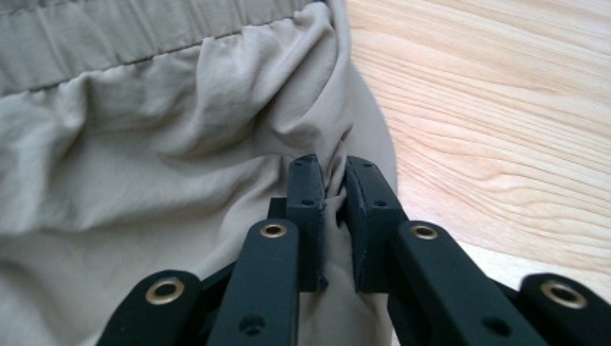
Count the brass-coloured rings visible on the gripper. Four rings
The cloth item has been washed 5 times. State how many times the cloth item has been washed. 5 times
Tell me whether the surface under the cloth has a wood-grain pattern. Yes, the surface has a light wood-grain pattern.
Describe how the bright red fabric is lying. The fabric is not bright red but greyish beige, and it lies wrinkled on the surface.
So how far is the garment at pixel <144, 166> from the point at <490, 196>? Roughly 14.7 cm.
